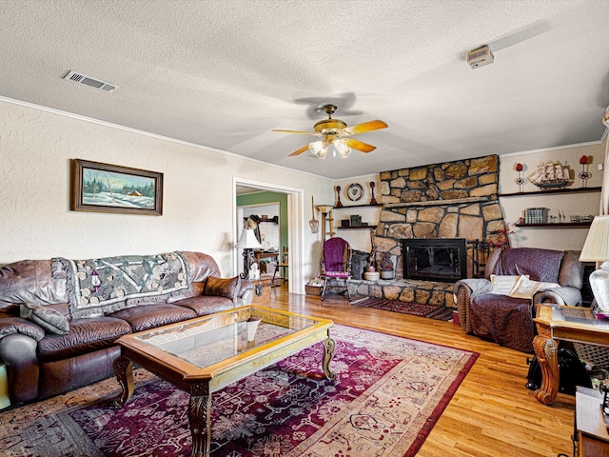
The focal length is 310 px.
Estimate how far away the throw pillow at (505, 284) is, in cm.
376.4
